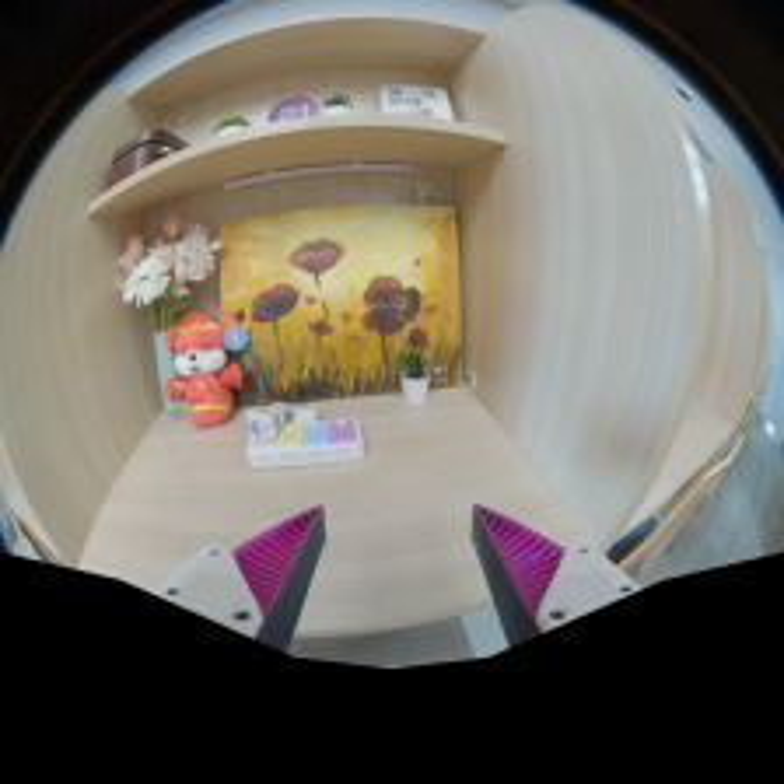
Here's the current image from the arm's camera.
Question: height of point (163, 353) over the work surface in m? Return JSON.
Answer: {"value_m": 0.161}

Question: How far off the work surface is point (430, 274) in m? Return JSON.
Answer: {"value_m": 0.246}

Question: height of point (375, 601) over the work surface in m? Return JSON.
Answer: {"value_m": 0.000}

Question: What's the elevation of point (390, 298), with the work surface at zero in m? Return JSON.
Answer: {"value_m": 0.199}

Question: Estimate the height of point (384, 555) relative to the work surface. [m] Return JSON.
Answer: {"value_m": 0.000}

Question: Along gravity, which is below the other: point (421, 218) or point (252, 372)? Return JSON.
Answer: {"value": "point (252, 372)"}

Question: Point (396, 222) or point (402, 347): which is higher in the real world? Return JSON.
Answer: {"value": "point (396, 222)"}

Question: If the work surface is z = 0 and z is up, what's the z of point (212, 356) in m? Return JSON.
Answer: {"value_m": 0.142}

